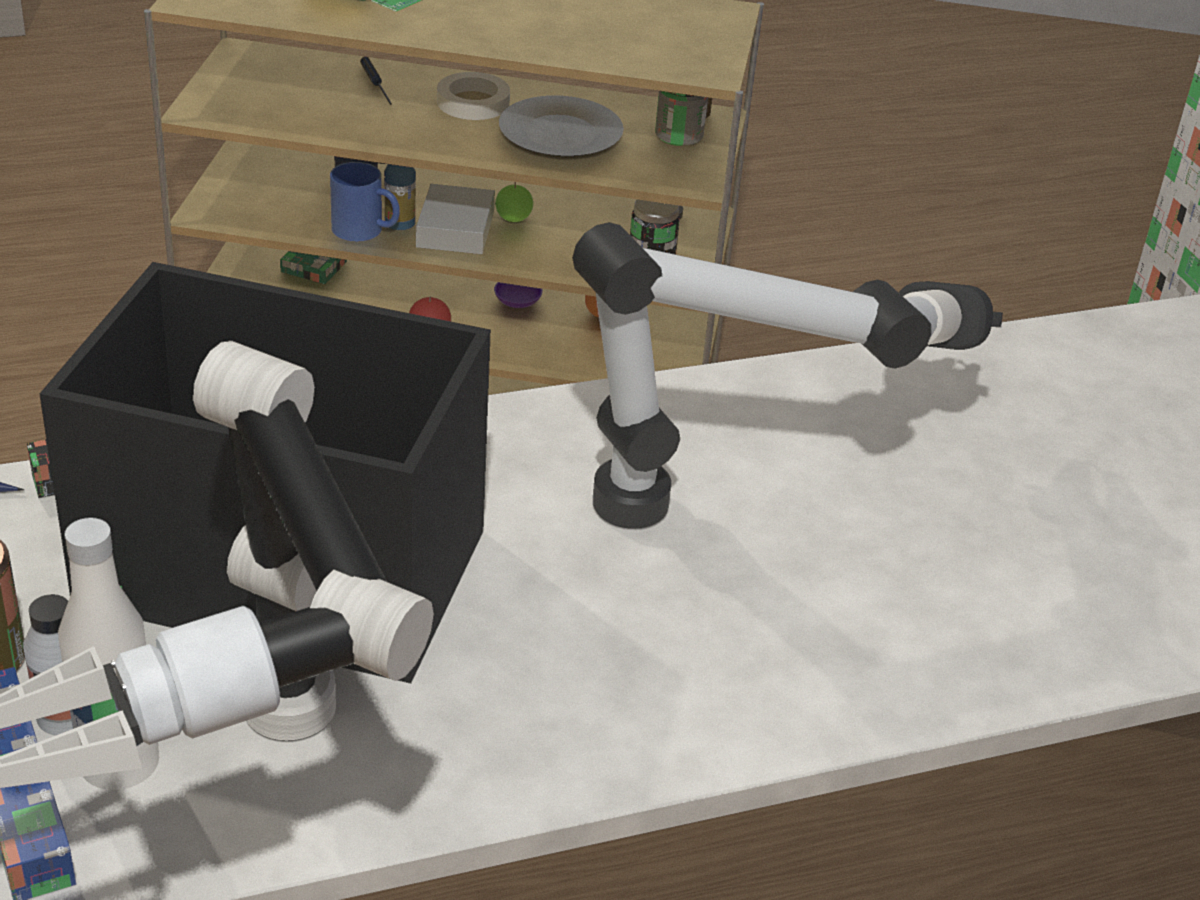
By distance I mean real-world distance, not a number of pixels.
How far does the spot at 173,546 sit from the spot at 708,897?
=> Best guess: 1.13 metres.
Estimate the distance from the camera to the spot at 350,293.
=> Looks like 3.06 metres.
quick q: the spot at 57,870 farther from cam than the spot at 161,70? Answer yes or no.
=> no
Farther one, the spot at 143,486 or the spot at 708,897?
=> It's the spot at 708,897.
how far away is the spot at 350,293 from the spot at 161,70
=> Around 1.27 metres.
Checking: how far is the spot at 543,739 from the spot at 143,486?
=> 0.37 metres
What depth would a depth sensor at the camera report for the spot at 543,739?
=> The spot at 543,739 sits about 1.46 metres away.
